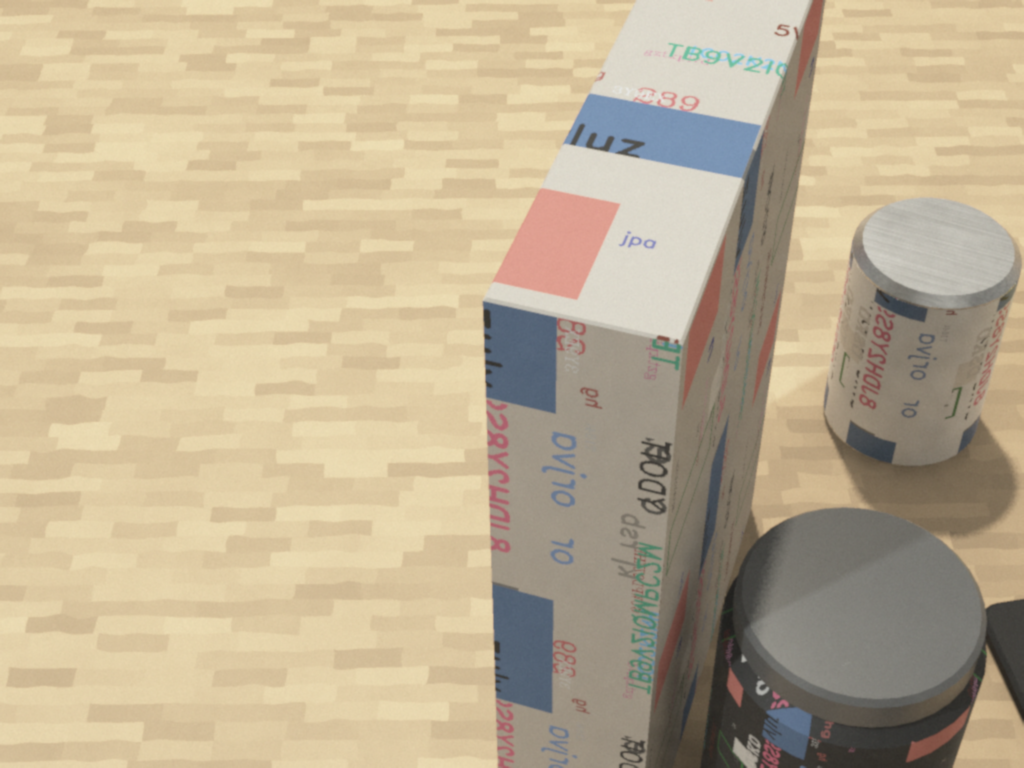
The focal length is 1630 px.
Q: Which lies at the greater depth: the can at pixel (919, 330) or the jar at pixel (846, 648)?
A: the can
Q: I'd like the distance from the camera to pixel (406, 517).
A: about 756 mm
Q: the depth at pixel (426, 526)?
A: about 752 mm
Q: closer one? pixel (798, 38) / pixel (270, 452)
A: pixel (798, 38)
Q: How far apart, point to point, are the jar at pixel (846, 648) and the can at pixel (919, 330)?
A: about 227 mm
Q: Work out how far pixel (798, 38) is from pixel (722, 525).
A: about 205 mm
